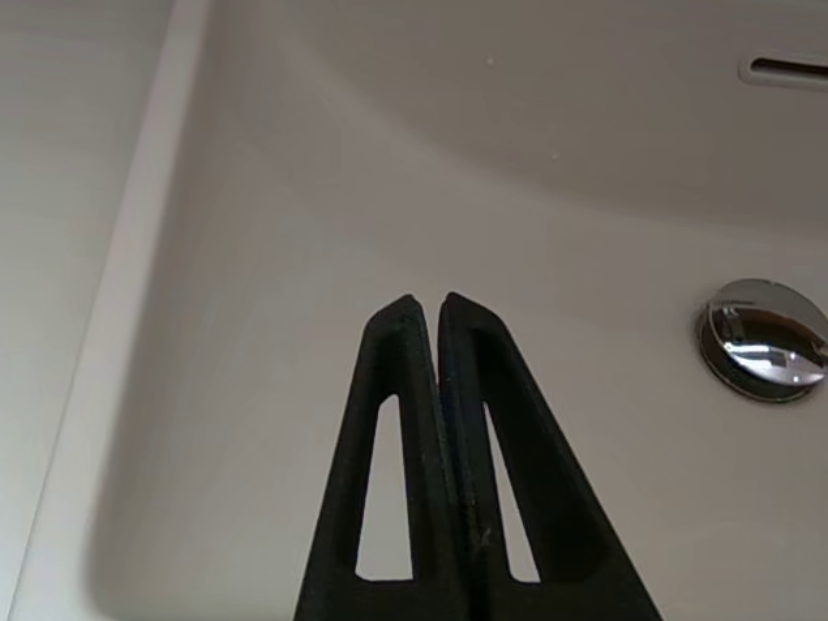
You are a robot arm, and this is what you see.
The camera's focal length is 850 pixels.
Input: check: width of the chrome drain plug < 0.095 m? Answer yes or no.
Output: Yes.
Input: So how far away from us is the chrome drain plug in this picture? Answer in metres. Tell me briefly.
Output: 0.436 m.
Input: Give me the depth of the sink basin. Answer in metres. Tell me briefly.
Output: About 0.447 m.
